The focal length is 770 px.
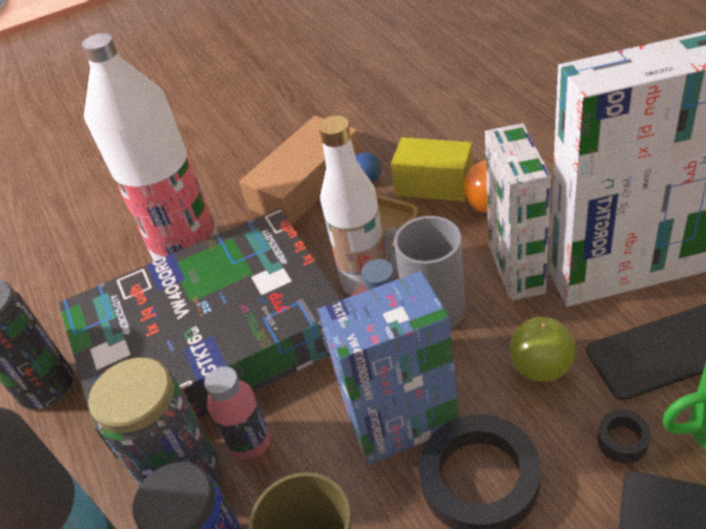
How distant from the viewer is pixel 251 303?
0.86m

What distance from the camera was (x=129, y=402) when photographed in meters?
0.67

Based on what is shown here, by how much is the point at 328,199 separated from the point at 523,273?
0.23 m

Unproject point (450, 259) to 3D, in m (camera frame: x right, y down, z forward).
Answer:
(0.100, -0.005, 0.790)

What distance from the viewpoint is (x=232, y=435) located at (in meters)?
0.76

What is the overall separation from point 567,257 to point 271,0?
3.009ft

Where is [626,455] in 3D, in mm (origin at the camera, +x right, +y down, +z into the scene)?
(257, 179, 708)

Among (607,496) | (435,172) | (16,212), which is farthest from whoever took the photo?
(16,212)

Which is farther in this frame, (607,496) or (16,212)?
(16,212)

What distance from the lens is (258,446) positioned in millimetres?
782

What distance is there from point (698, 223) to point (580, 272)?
0.439 feet

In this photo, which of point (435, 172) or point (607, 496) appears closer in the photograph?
point (607, 496)

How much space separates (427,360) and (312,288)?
21.9 centimetres

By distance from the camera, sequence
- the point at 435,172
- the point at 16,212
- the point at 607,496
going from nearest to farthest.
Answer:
1. the point at 607,496
2. the point at 435,172
3. the point at 16,212

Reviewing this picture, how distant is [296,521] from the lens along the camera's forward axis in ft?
2.27

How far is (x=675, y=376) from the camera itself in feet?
2.52

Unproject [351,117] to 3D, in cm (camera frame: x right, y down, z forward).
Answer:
(-0.2, -22.6, 117.7)

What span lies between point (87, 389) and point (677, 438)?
1.948 feet

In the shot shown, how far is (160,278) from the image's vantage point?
0.91 meters

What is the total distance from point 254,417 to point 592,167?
0.40 m

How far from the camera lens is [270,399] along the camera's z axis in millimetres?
836

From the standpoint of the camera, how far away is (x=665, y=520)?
2.193ft
